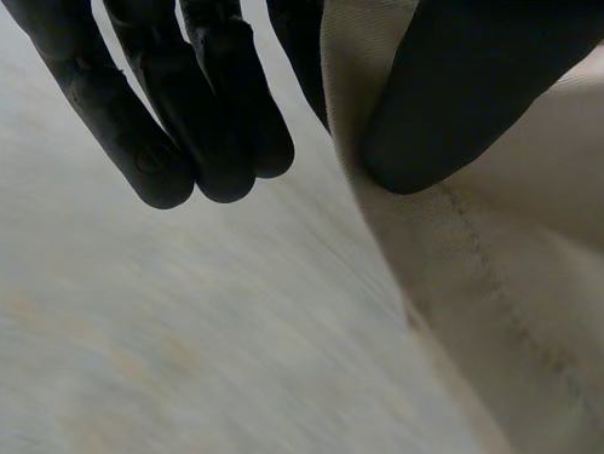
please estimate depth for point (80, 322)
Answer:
0.596m.
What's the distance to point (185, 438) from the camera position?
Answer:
0.598m.
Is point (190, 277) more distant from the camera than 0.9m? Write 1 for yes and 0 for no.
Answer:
0
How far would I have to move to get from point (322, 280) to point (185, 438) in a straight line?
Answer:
0.268m.
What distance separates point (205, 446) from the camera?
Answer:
0.601m.
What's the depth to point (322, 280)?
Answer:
0.663m.
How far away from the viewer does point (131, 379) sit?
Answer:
0.597m.
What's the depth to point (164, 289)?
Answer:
0.621m.
